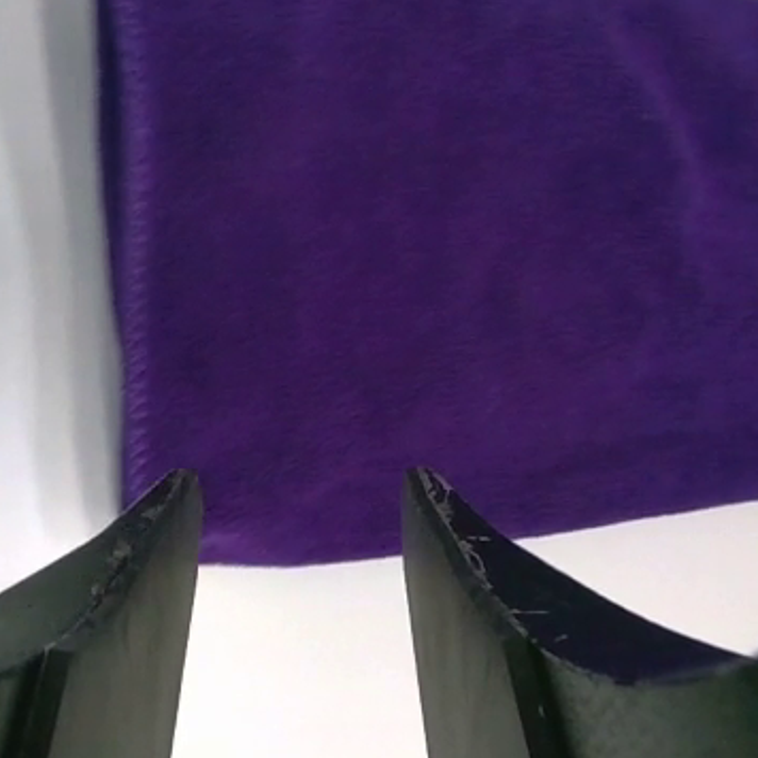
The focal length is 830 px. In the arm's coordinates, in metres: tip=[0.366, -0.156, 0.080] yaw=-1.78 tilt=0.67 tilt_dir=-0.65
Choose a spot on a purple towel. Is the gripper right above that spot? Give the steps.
Purple towel: at (601, 245)
Where the gripper would land: (214, 406)
Offset right in the picture ≈ 0.106 m
Offset up in the picture ≈ 0.033 m
Picture right, in the arm's axes = (cos(yaw), sin(yaw)) = (cos(-1.78), sin(-1.78)) = (-0.208, -0.978)
Picture up, in the arm's axes = (-sin(yaw), cos(yaw)) = (0.978, -0.208)
Move = offset right × picture right + offset up × picture up = 0.106 × (-0.208, -0.978) + 0.033 × (0.978, -0.208) = (0.010, -0.111) m
Target = tip + move = (0.366, -0.156) + (0.010, -0.111) = (0.376, -0.267) m
Length of the move = √(0.010² + (-0.111)²) = 0.111 m
Lined up (within 0.02 m)? 0.111 ≥ 0.02, so no
